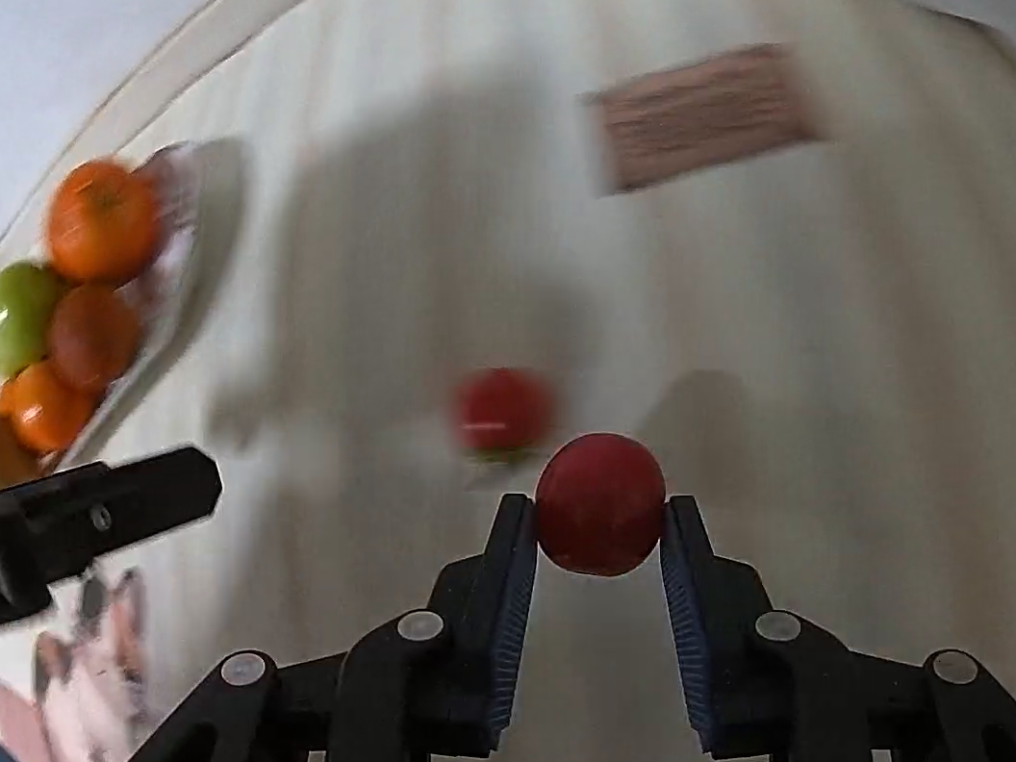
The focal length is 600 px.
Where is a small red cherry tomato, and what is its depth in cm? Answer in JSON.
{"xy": [602, 487], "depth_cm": 11.4}
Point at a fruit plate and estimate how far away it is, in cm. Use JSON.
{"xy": [165, 309], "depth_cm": 22.0}
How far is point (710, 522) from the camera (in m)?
0.148
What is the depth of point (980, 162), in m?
0.146
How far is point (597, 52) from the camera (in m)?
0.201
